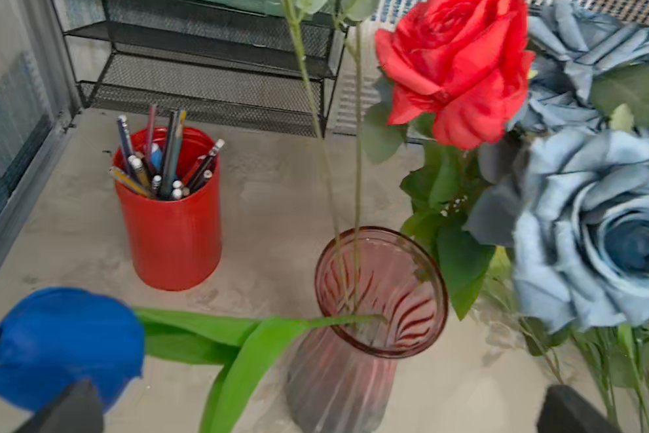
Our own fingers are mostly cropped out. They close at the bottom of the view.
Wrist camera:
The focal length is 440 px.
fingers to the pink vase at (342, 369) forward along the gripper's pointing direction: 0.168 meters.
jaw tip to the red rose distance: 0.173 meters.
left/right shift for the pink vase: 0.007 meters to the right.
